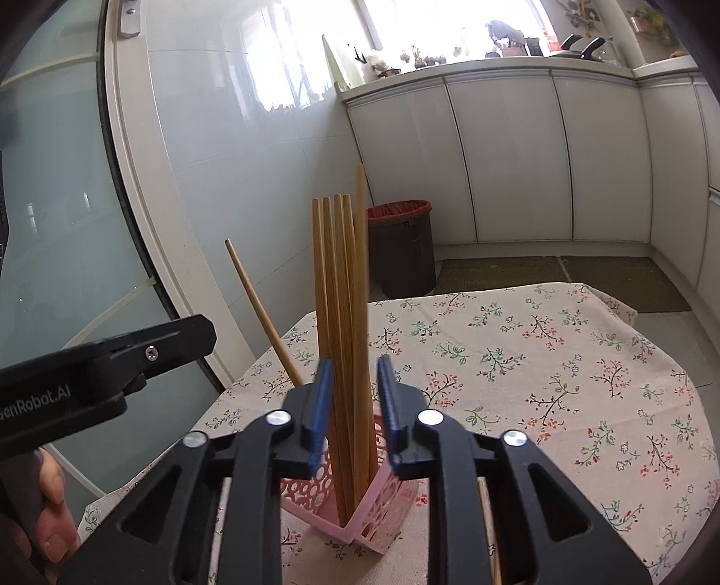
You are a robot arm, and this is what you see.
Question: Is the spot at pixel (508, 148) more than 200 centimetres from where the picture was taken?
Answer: no

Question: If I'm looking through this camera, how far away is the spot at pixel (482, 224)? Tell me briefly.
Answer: It's 94.5 centimetres away.

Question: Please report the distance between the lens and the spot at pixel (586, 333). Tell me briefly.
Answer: Around 24.5 centimetres.

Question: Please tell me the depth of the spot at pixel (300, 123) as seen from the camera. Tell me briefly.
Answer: About 68.8 centimetres.

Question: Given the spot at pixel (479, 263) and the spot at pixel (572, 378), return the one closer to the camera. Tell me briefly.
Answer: It's the spot at pixel (572, 378).

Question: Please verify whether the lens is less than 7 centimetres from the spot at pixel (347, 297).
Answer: no

